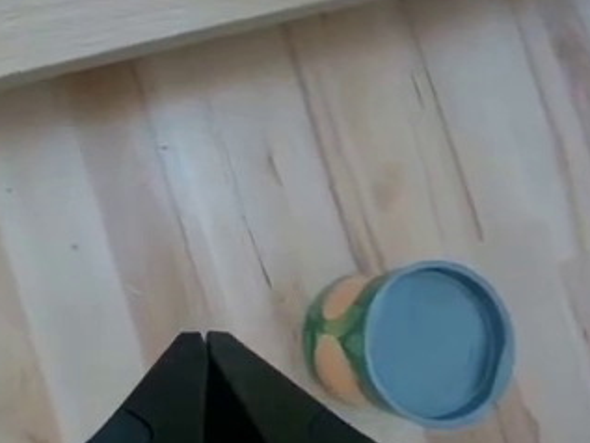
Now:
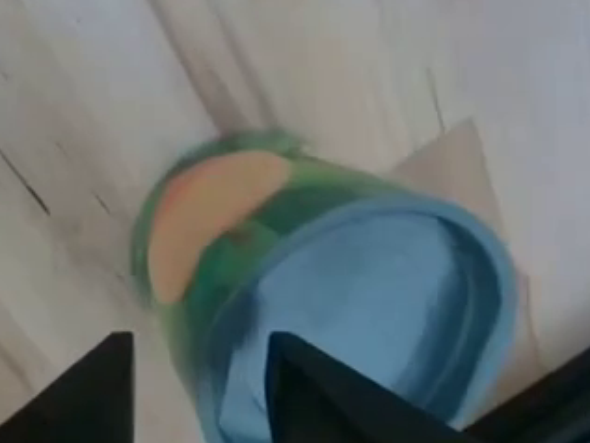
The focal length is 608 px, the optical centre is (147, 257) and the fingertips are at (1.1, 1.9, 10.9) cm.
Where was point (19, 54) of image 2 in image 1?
[277, 210]
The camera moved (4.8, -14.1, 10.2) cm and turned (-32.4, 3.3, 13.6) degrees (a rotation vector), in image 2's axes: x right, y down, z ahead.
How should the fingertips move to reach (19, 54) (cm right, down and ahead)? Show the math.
Same point in image 1: (277, 210)
Lens distortion: small
Corrected for the turn = (277, 210) rotated by (32.4, -3.3, -13.6) degrees = (202, -228)
Shift in y = -228 - 54 = -282 px
Pixels from centre = -228 - 257 = -485 px
Depth = (focal length * move down - pixels from centre * move ahead) / shift = (608 * (-14.1) - (-485) * 10.2) / (-282) = (-8572.8 - (-4947)) / (-282) = -3625.8 / (-282) = 12.9 cm
Right of the camera = (x - centre x) * depth / focal length = (19 - 147) * 12.9 / 608 = -2.7 cm
Down from the camera = (y - centre y) * depth / focal length = (54 - 257) * 12.9 / 608 = -4.3 cm
Offset = (right, down, depth) - fingertips = (-2.7, -4.3, 12.9) - (1.1, 1.9, 10.9) = (-3.8, -6.2, 2.0) cm
Between the fingers? no
